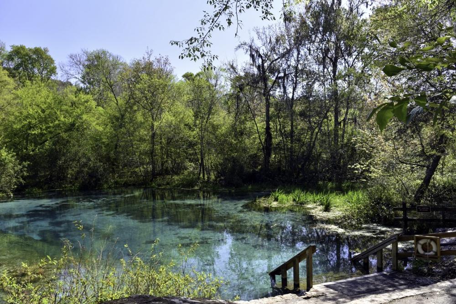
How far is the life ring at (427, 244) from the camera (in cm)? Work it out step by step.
Edges: (416, 246), (437, 246)
Actual size ≈ 34.5 cm
Apparent size = 437 - 416 = 21 px
Focal length ≈ 330 px
Depth = focal length × actual size / apparent size = 330 × 34.5 / 21 = 542.1 cm
